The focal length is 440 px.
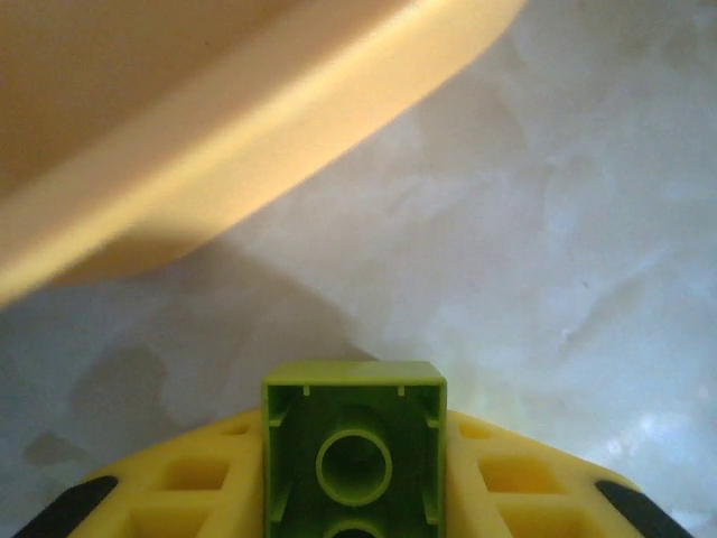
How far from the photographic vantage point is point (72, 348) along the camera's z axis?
10.2 centimetres

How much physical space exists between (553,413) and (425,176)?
2.30 inches

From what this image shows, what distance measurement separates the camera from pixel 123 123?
10.0 cm

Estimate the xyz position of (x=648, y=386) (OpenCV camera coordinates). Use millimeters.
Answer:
(64, 24, 93)

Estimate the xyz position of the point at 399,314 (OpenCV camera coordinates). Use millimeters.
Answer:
(11, 9, 97)

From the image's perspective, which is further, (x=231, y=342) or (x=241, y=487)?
(x=231, y=342)

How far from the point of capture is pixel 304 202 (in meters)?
0.099

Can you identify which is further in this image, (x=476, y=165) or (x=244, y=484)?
(x=476, y=165)

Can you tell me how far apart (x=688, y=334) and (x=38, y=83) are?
0.510 feet

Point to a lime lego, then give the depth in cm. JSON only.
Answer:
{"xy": [354, 448], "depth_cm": 8.6}

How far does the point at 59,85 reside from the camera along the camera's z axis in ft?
0.330

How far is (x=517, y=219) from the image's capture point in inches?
3.79

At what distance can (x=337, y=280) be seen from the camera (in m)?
0.098

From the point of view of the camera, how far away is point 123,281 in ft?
0.332

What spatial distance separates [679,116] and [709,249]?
0.030 metres

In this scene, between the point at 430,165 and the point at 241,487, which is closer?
the point at 241,487

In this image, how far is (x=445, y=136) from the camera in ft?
0.321
